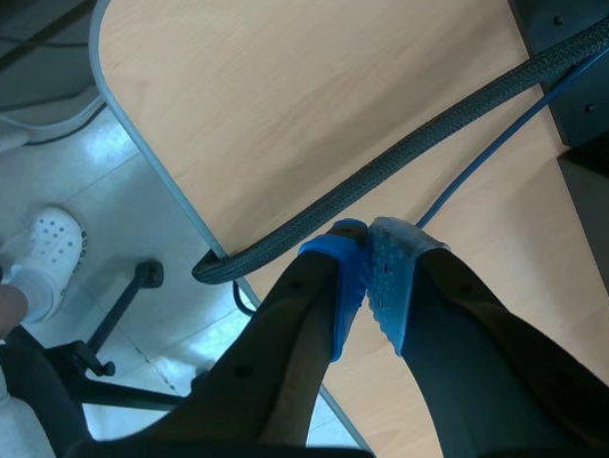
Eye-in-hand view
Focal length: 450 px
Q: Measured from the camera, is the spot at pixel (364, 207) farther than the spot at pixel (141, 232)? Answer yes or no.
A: No
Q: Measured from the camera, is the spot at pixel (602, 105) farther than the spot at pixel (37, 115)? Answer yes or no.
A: No
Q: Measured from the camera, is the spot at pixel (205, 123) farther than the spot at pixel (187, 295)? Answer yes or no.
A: No
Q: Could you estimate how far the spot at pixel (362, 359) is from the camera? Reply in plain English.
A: Roughly 0.350 m from the viewpoint.
